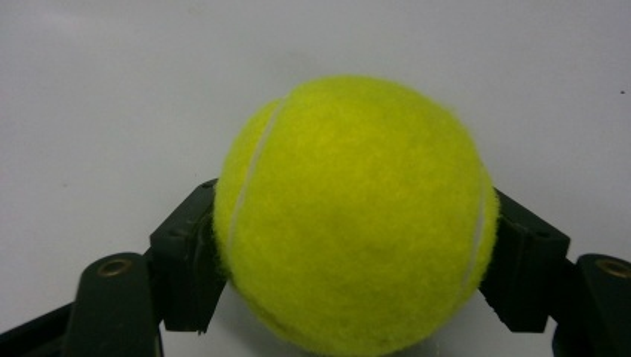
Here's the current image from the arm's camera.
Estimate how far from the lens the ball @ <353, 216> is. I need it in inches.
Around 2.3 in

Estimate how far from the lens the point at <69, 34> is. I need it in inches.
Around 5.9 in

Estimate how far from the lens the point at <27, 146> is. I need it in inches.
Around 5.1 in

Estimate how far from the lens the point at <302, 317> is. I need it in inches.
Around 2.5 in

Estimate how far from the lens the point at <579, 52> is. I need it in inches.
Around 5.8 in

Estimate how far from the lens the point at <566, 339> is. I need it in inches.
Around 2.5 in

